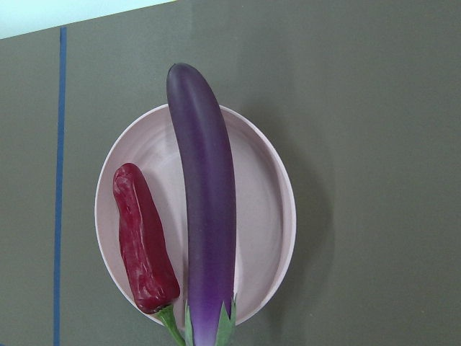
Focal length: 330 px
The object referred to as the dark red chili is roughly 14.4 centimetres long.
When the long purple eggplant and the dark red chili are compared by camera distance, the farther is the dark red chili.
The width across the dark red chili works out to 4.4 centimetres.
